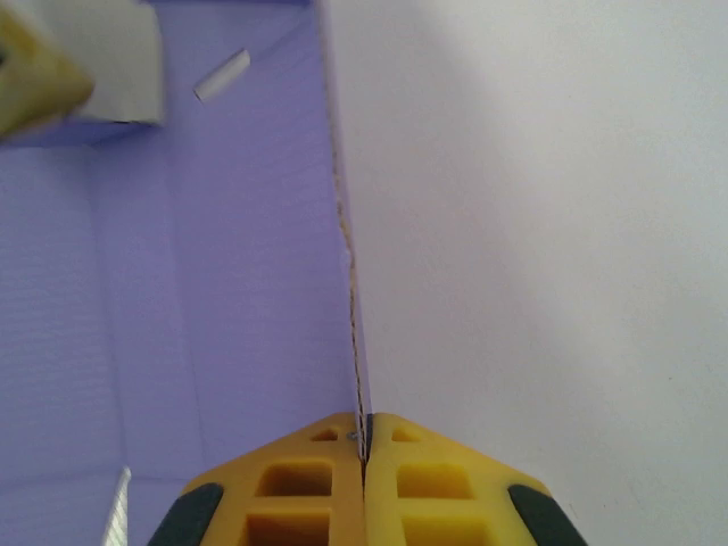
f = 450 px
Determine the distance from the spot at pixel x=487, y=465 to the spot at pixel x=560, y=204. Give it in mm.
206 millimeters
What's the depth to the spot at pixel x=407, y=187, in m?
0.234 meters
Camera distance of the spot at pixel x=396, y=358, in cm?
21.6 centimeters
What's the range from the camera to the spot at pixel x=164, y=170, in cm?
22.1 centimeters
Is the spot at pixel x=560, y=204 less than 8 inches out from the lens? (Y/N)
N
